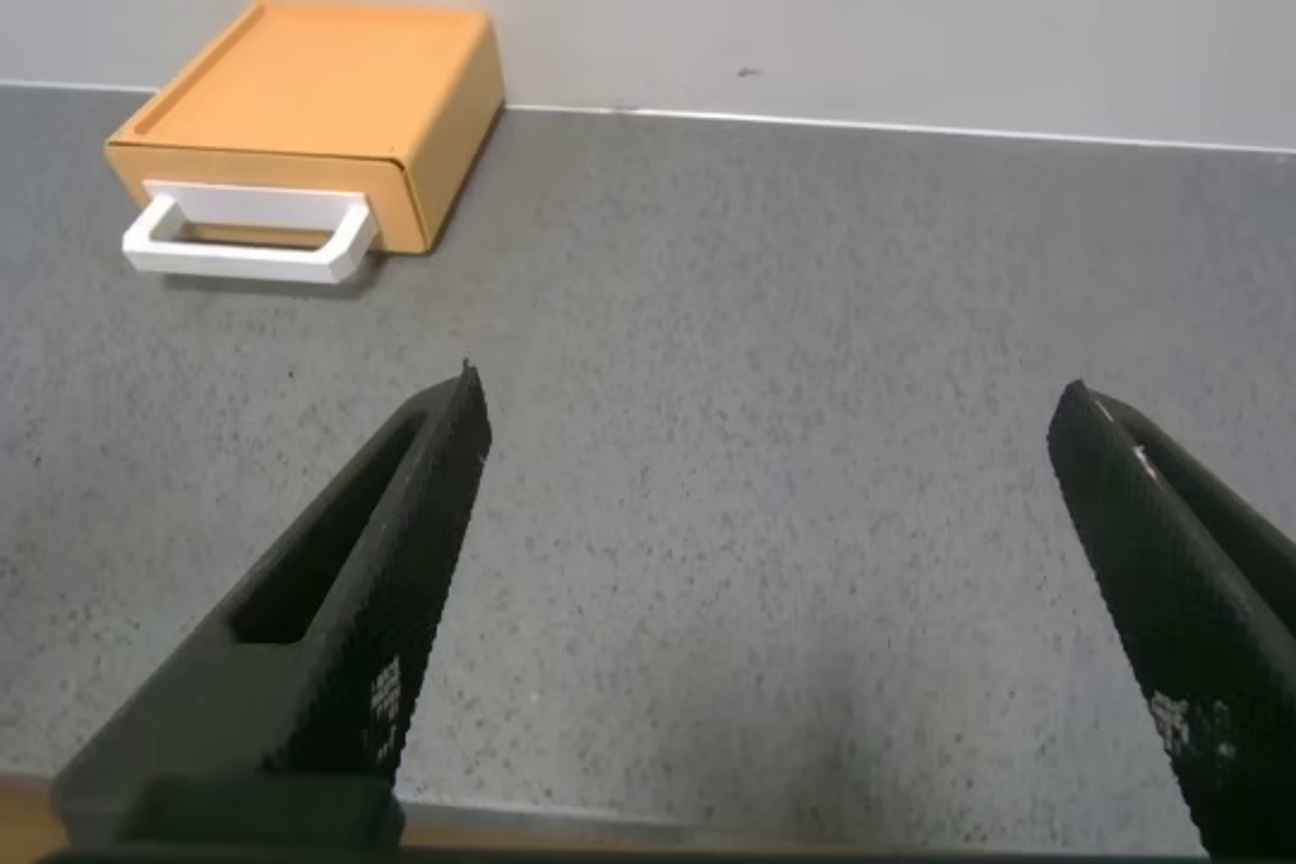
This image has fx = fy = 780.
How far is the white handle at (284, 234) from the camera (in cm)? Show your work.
Real size ≈ 15.3 cm
Edges: (133, 225), (371, 240)
Size in pixels = √((371 - 133)² + (240 - 225)²) = 238 px
Distance = focal length · real size / size in pixels = 780 · 15.3 / 238 = 50.1 cm
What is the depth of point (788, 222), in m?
0.572
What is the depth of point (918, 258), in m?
0.547
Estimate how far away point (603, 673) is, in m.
0.355
